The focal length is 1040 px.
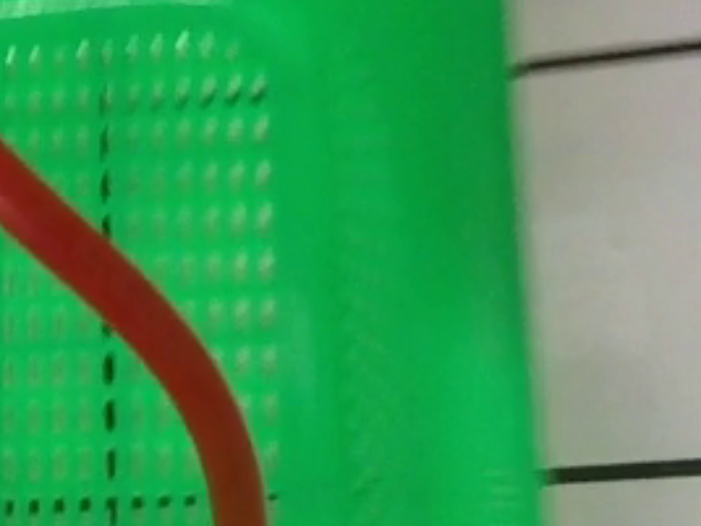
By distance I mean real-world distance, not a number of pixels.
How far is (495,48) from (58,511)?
0.516ft

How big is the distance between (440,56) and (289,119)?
9.4 cm

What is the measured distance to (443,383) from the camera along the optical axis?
0.16 meters

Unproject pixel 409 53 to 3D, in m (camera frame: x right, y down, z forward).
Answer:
(0.009, -0.034, 0.173)

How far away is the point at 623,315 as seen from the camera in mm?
257

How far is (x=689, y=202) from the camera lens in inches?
10.31

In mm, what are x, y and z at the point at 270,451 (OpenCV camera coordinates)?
(-19, 45, 247)

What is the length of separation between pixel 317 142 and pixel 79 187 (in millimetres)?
63

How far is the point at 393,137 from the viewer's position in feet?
0.58

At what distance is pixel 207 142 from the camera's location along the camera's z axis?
26.1cm

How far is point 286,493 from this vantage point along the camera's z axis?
244 millimetres

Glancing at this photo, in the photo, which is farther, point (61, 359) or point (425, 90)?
point (61, 359)

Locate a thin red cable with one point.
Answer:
(1,163)

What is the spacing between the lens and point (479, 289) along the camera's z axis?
0.520ft

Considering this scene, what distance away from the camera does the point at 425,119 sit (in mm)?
169

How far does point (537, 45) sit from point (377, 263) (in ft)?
0.33
